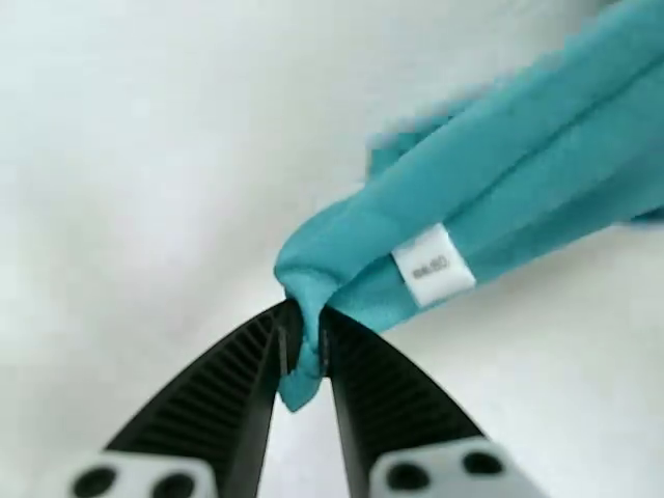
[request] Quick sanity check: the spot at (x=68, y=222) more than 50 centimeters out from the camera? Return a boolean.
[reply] False
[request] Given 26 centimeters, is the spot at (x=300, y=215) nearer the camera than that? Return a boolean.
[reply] True
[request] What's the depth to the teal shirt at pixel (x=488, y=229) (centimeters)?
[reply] 15 centimeters or so.
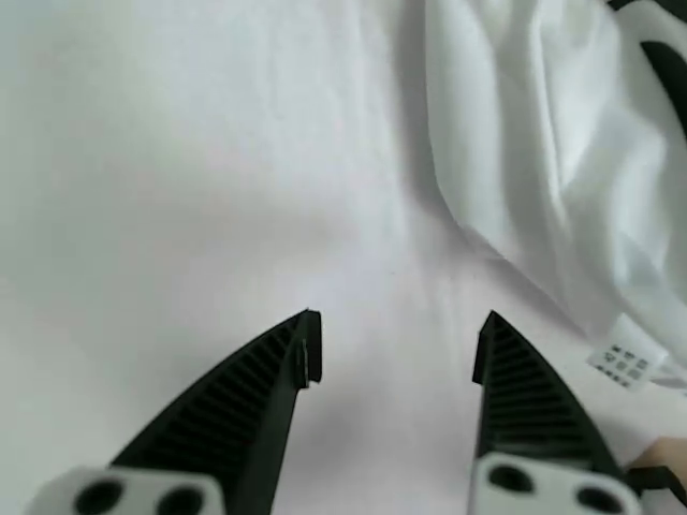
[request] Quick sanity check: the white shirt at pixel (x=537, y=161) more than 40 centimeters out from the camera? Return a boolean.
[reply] False
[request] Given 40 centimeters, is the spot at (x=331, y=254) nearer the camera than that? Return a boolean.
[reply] True
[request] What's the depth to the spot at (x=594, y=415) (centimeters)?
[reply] 19 centimeters or so.
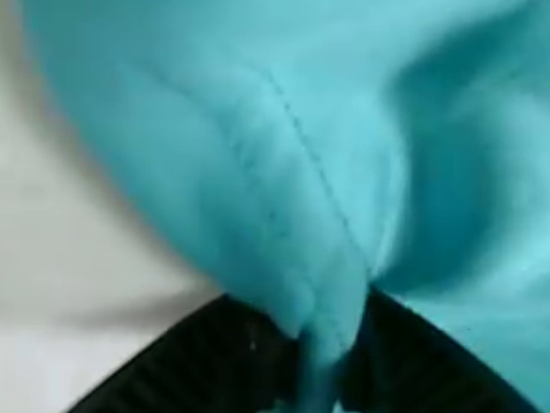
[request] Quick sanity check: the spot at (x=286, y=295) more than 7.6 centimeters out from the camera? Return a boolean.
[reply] True
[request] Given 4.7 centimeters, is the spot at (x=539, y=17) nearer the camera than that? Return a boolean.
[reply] False
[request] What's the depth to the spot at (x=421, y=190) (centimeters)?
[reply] 13 centimeters or so.
